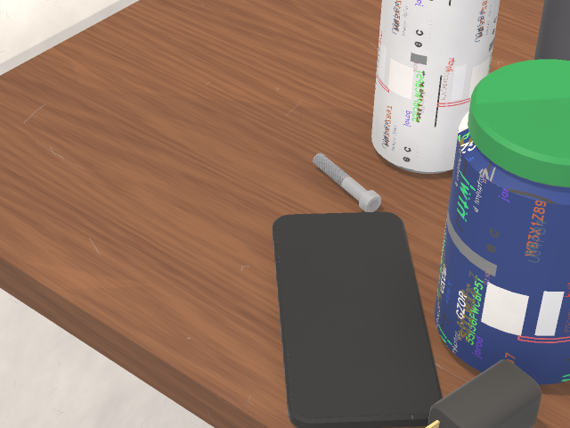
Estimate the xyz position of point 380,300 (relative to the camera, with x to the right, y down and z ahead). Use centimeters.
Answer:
(4.9, 4.5, 60.9)

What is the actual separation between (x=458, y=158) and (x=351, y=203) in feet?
0.51

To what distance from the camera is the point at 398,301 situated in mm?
609

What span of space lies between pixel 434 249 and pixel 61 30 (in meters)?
0.35

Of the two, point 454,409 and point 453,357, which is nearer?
point 454,409

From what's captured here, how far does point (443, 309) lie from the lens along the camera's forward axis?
584 millimetres

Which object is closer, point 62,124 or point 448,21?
point 448,21

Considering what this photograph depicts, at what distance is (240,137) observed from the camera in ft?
2.40

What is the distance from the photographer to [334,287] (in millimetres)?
617

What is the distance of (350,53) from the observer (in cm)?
81.0

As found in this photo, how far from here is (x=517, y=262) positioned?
0.53 metres

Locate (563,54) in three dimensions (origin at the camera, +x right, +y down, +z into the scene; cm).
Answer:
(15.3, -8.7, 64.8)

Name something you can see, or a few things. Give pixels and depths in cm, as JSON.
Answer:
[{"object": "phone", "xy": [352, 323], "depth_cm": 59.6}]

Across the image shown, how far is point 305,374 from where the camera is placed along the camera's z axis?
56.9 centimetres

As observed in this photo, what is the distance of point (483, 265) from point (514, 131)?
0.07 meters

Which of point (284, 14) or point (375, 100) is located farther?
point (284, 14)

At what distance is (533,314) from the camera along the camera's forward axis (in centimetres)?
54.0

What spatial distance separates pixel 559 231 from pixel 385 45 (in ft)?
0.65
